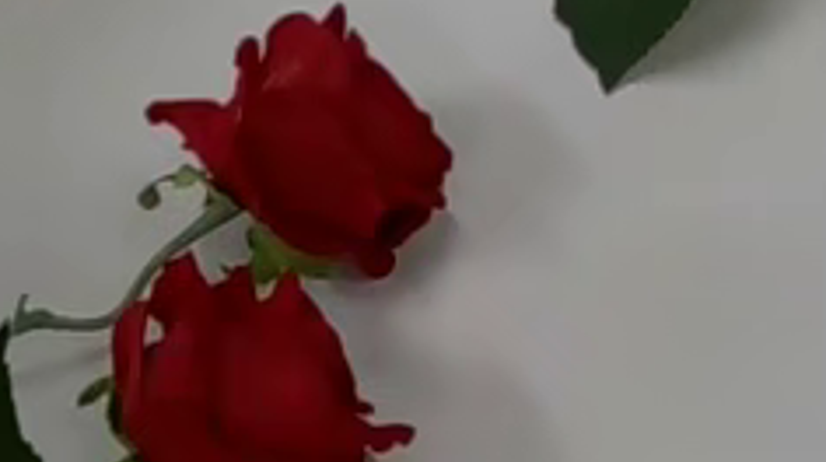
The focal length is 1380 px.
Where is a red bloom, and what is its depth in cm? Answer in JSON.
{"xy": [316, 138], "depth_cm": 39.9}
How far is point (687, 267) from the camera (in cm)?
39.2
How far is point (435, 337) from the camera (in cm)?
40.6
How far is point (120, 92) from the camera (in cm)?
53.7
